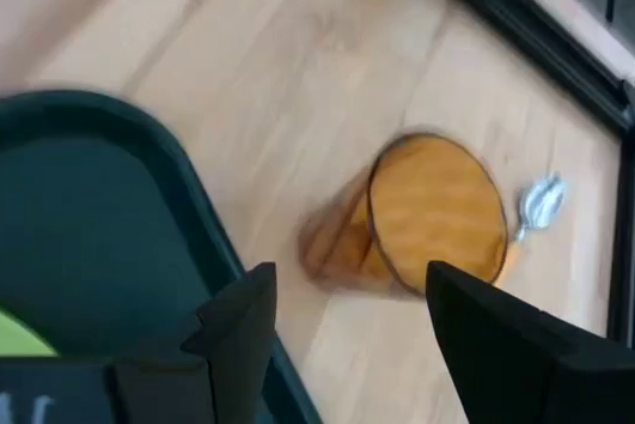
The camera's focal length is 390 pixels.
**Please say distance from gripper finger tip until the spoon @ (541,203).
a) 76 mm
b) 124 mm
c) 329 mm
d) 202 mm**
c

